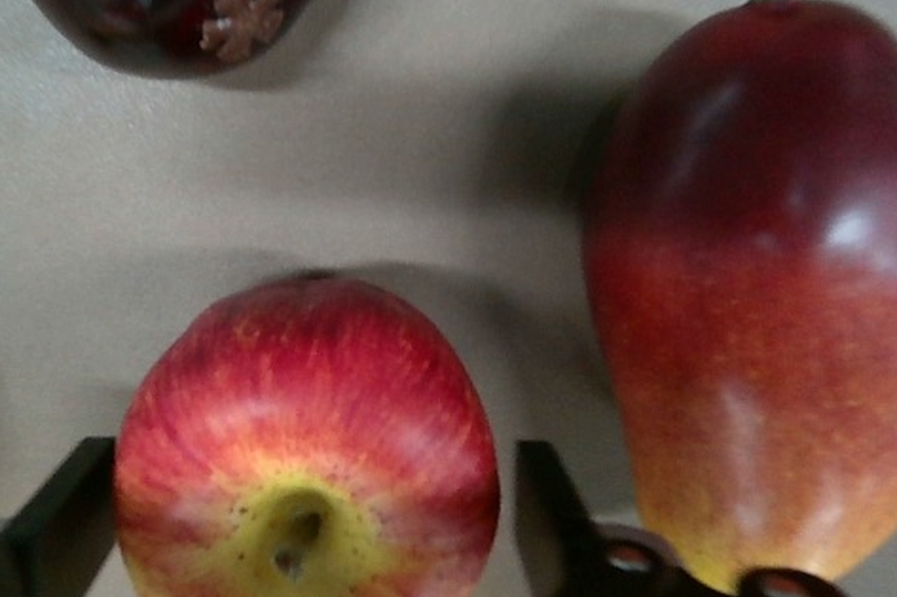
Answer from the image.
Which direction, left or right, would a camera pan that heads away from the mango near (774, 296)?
left
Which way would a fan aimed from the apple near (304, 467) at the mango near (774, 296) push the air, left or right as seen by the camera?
right
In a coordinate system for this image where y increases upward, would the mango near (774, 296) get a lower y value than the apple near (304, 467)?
no
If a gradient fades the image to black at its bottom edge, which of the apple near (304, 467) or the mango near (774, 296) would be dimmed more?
the apple
